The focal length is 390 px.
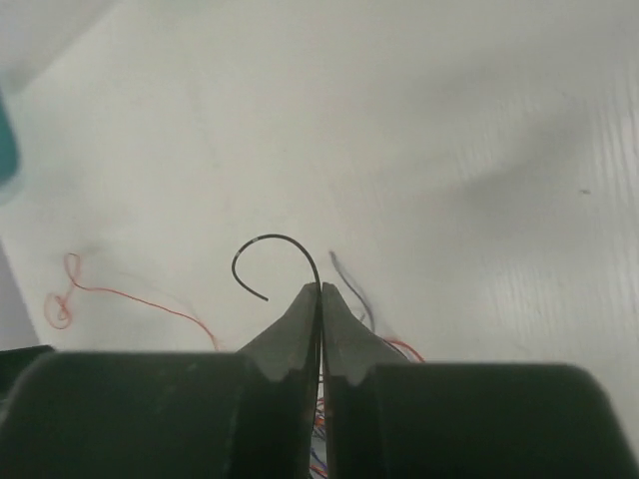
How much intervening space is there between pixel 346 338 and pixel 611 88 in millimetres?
216

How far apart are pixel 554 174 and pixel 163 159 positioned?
35.7 centimetres

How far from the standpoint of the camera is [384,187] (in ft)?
0.944

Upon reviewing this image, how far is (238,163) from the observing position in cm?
35.6

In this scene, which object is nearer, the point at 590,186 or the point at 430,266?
the point at 590,186

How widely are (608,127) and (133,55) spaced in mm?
412

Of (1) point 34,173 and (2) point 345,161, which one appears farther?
(1) point 34,173

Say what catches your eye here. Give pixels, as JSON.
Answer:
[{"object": "black strand", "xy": [275, 236]}]

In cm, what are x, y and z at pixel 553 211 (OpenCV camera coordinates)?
(14.1, -2.1, 23.5)

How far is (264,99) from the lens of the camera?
32.3cm

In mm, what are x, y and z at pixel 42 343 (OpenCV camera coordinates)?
(-538, 191, 745)

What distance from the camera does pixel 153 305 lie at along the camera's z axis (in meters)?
0.496

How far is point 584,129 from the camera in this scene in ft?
0.708

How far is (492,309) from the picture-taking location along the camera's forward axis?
271 millimetres

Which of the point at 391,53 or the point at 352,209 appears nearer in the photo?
the point at 391,53

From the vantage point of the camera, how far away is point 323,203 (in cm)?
31.9

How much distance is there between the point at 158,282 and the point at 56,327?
0.355 metres

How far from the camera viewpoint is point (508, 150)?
239 mm
